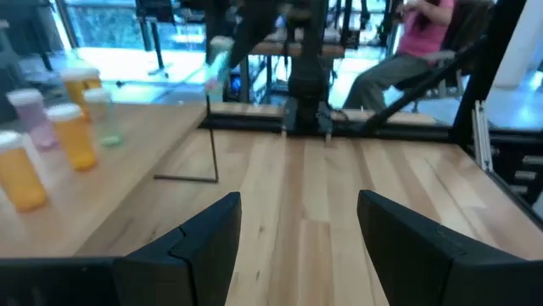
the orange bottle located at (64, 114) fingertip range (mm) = 246
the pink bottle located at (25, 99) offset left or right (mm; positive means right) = -271
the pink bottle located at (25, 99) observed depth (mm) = 285
